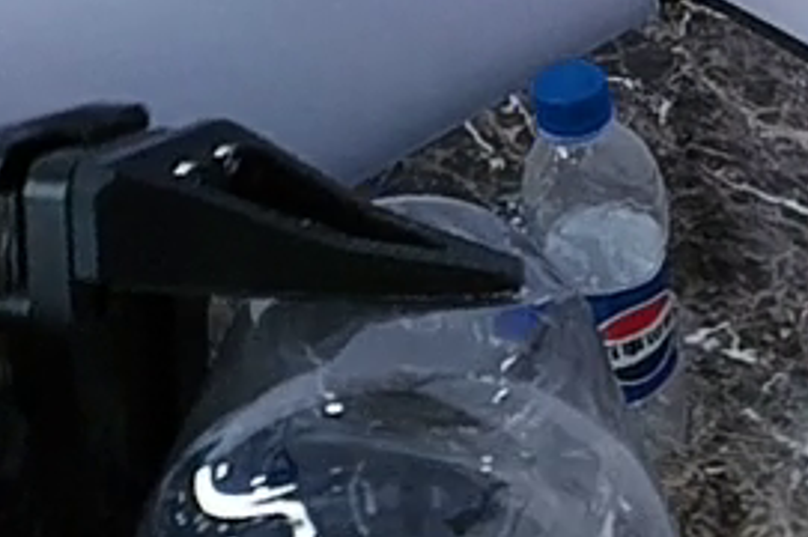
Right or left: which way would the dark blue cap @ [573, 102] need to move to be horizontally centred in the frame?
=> left
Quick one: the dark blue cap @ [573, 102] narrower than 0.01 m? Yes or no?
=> No.
